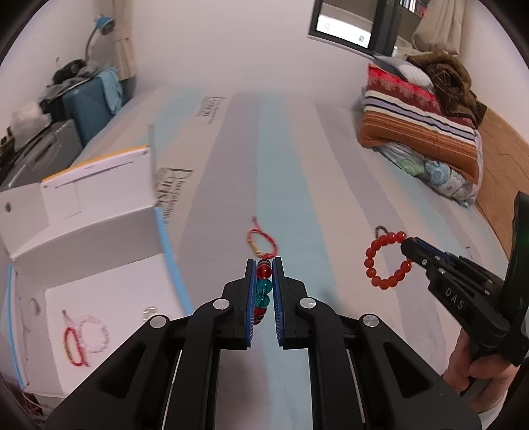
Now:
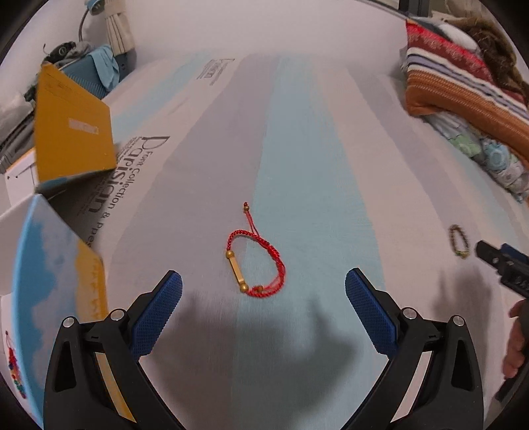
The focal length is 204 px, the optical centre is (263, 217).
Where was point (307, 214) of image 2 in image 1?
[286, 221]
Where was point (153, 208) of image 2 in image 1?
[199, 219]
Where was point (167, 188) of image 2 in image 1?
[204, 207]
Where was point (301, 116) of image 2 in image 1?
[279, 157]
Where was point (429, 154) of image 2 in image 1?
[371, 179]
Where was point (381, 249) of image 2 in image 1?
[326, 238]
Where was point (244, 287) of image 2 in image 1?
[259, 254]
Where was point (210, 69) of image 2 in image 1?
[206, 108]
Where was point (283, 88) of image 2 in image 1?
[265, 131]
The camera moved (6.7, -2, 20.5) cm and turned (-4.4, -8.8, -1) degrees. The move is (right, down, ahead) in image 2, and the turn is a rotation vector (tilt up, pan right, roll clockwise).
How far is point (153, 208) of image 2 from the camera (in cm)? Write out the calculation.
In image 1: (199, 219)
Lens distortion: too large to triangulate
Depth ≈ 22.9 cm
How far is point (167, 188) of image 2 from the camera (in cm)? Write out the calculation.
In image 1: (204, 207)
Lens distortion: too large to triangulate
Depth ≈ 25.0 cm
